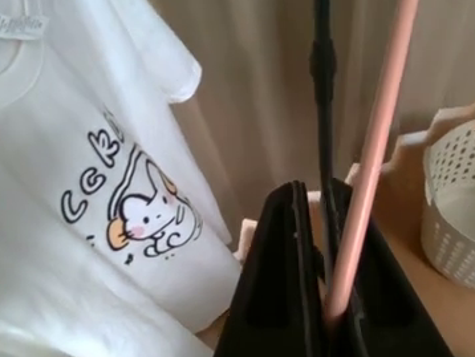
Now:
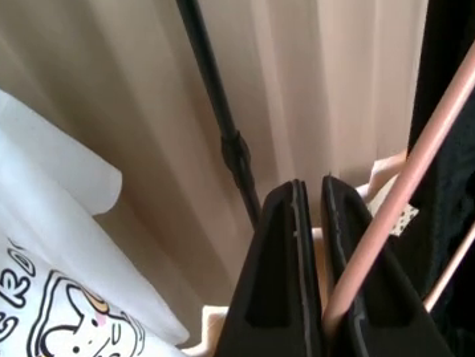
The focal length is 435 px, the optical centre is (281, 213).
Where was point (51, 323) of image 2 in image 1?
[130, 189]
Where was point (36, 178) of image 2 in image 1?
[129, 54]
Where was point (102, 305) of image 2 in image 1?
[172, 187]
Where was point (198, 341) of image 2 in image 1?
[236, 249]
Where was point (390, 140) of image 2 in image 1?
[463, 88]
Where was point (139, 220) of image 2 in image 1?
[205, 121]
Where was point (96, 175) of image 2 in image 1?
[179, 65]
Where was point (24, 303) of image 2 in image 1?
[113, 164]
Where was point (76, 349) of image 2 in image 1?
[146, 220]
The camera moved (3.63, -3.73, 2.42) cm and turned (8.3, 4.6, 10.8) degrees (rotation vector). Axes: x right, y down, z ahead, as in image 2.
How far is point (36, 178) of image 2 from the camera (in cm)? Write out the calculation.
Same point in image 1: (129, 54)
Lens distortion: small
Corrected for the turn = (129, 54) rotated by (-8.3, -4.6, -10.8) degrees = (74, 152)
Shift in x = 74 - 36 = 38 px
Pixels from centre = 74 - 281 = -207 px
Depth = (focal length * move right - pixels from centre * move ahead) / shift = (435 * 3.63 - (-207) * 2.42) / 38 = (1579.05 - (-500.94)) / 38 = 2079.99 / 38 = 54.7 cm
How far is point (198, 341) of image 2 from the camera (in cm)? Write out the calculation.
Same point in image 1: (236, 249)
Lens distortion: small
Corrected for the turn = (236, 249) rotated by (-8.3, -4.6, -10.8) degrees = (213, 326)
Shift in x = 213 - 198 = 15 px
Pixels from centre = 213 - 281 = -68 px
Depth = (focal length * move right - pixels from centre * move ahead) / shift = (435 * 3.63 - (-68) * 2.42) / 15 = (1579.05 - (-164.56)) / 15 = 1743.61 / 15 = 116.2 cm
